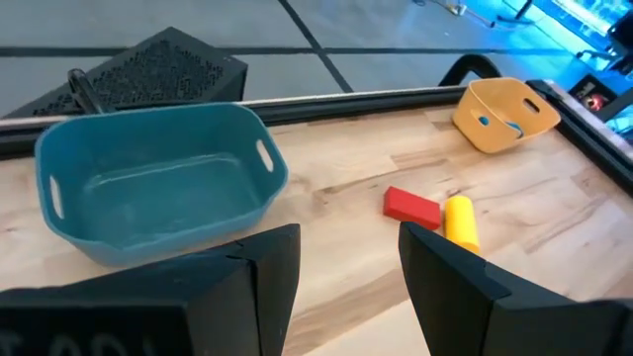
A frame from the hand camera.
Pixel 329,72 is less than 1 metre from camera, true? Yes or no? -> no
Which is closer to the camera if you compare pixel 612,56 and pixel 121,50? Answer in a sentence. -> Pretty sure it's pixel 121,50.
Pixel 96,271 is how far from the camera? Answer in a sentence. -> It's about 0.2 metres away.
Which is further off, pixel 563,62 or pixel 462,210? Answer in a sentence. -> I'd go with pixel 563,62.
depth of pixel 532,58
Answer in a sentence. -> The depth is 3.3 metres.
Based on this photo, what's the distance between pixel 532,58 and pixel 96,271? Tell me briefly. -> Straight line: 4.1 metres.
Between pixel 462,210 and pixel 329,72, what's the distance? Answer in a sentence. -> They're about 1.8 metres apart.
